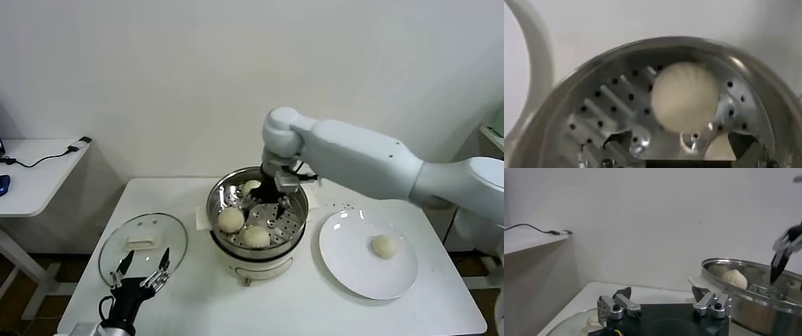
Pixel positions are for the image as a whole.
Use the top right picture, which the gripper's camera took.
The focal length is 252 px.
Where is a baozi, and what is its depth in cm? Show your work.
Pixel: (685, 96)
Opposite edges: (685, 61), (685, 131)
Span in pixels = 131 - 61 = 70 px
Actual span: about 7.4 cm
Depth = focal length * actual span / span in pixels = 252 * 7.4 / 70 = 26.6 cm
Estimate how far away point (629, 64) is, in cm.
27.9
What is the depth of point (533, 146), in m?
0.251
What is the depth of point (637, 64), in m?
0.281
